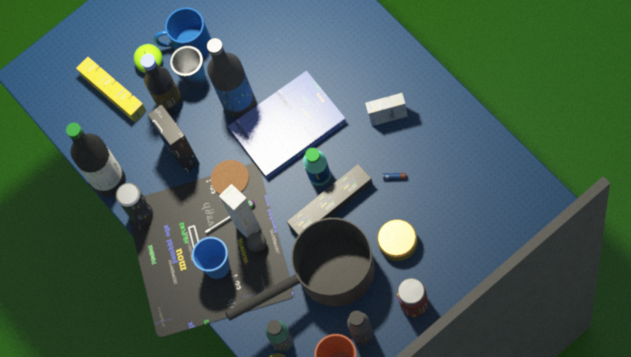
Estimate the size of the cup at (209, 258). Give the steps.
Real size ≈ 8.7 cm
Opposite edges: (206, 237), (213, 277)
Apparent size = √((213 - 206)² + (277 - 237)²) = 41 px
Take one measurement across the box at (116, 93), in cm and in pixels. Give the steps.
Real size ≈ 19.0 cm
Opposite edges: (81, 63), (141, 115)
Apparent size = √((141 - 81)² + (115 - 63)²) = 79 px
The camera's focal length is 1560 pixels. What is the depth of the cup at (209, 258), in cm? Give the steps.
Depth = focal length · real size / apparent size = 1560 · 8.7 / 41 = 331.0 cm
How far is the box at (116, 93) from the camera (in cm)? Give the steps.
Depth = focal length · real size / apparent size = 1560 · 19.0 / 79 = 375.2 cm
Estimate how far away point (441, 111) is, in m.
3.461
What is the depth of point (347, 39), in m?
3.552
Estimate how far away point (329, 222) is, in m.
3.321
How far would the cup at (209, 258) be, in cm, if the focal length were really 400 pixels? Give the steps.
Depth = focal length · real size / apparent size = 400 · 8.7 / 41 = 84.9 cm
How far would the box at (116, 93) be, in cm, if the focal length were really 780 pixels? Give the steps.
Depth = focal length · real size / apparent size = 780 · 19.0 / 79 = 187.6 cm
